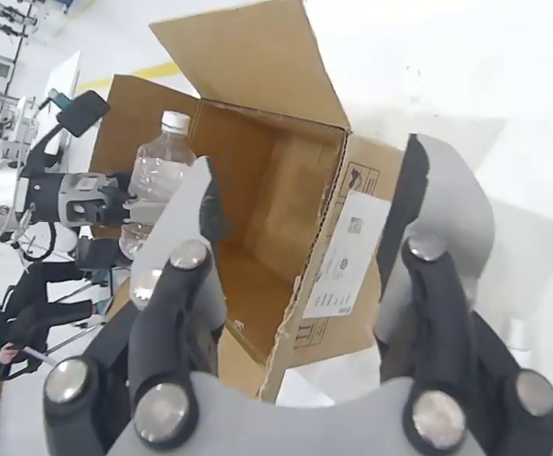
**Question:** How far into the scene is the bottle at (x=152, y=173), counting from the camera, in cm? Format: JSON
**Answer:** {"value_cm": 43}

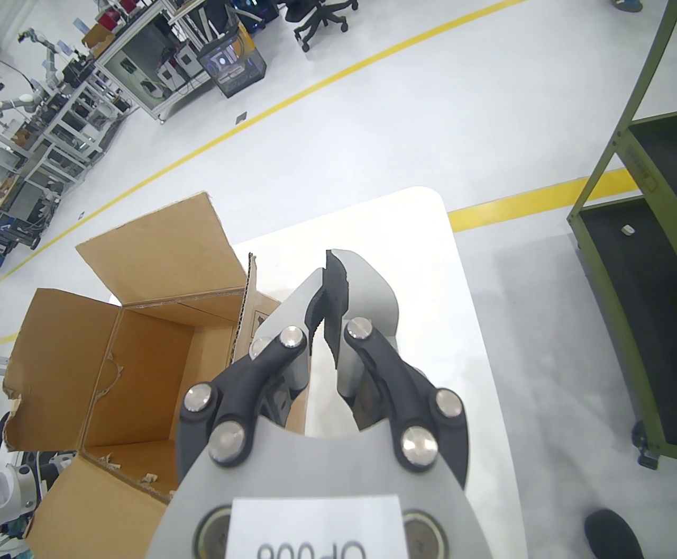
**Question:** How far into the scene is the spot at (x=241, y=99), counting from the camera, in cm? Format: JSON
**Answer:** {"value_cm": 242}

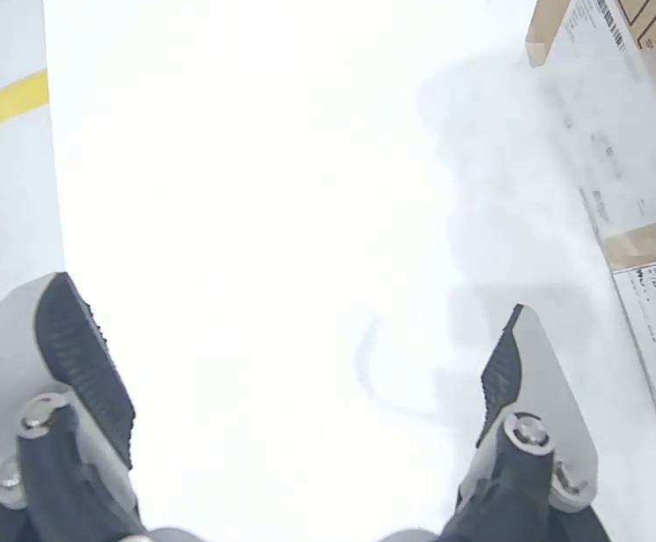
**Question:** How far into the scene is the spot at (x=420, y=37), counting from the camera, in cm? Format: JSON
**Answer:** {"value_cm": 28}

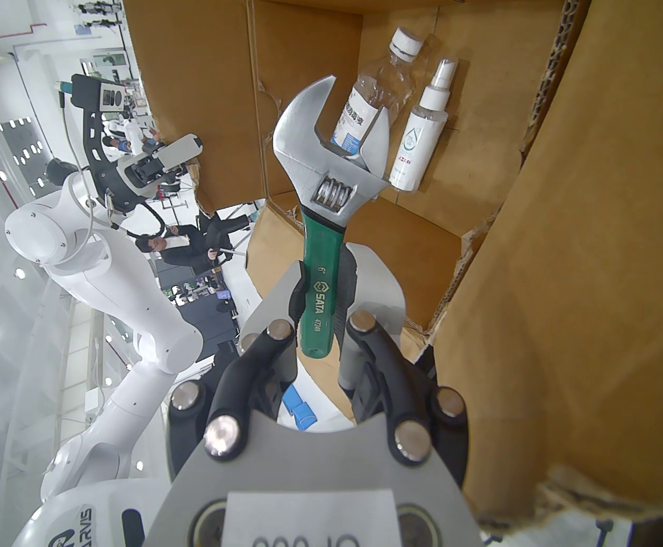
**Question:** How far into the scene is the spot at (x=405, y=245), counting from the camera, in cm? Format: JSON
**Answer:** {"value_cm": 30}

